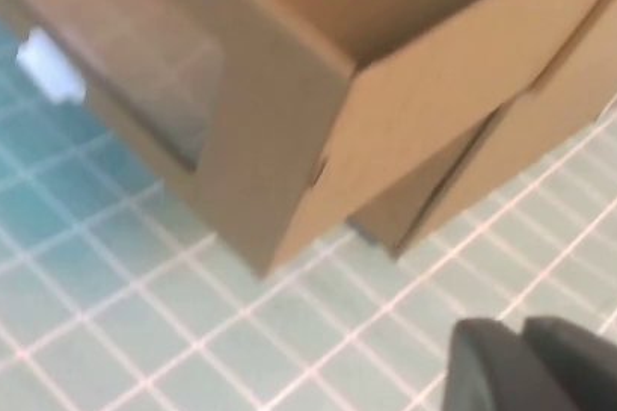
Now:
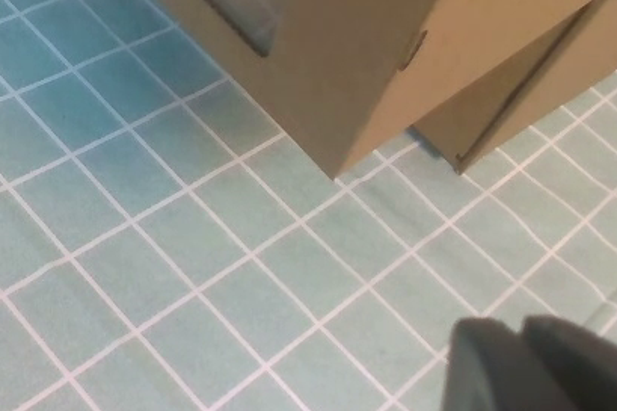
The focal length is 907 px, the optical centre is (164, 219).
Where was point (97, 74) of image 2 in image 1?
[46, 178]
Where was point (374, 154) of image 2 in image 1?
[313, 246]
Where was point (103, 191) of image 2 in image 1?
[54, 288]
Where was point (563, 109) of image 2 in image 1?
[493, 195]
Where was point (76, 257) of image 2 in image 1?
[28, 354]
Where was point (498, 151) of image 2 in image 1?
[432, 237]
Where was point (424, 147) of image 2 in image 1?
[361, 236]
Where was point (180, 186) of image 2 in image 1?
[128, 281]
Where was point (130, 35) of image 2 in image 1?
[77, 138]
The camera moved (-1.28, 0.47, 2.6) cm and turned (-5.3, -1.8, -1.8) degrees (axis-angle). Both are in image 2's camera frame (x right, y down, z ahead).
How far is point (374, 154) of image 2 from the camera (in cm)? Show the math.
Match in image 1: (313, 246)
Lens distortion: small
Without the rotation = (313, 246) rotated by (5.3, 1.8, 1.8) degrees = (343, 167)
Shift in x = 343 - 374 = -31 px
Pixels from centre = 343 - 164 = 179 px
Depth = (focal length * move right - pixels from centre * move ahead) / shift = (907 * (-1.28) - 179 * 2.6) / (-31) = (-1160.96 - 465.4) / (-31) = -1626.36 / (-31) = 52.5 cm
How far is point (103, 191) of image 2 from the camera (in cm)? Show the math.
Match in image 1: (54, 288)
Lens distortion: small
Without the rotation = (54, 288) rotated by (5.3, 1.8, 1.8) degrees = (82, 201)
Shift in x = 82 - 103 = -21 px
Pixels from centre = 82 - 164 = -82 px
Depth = (focal length * move right - pixels from centre * move ahead) / shift = (907 * (-1.28) - (-82) * 2.6) / (-21) = (-1160.96 - (-213.2)) / (-21) = -947.76 / (-21) = 45.1 cm
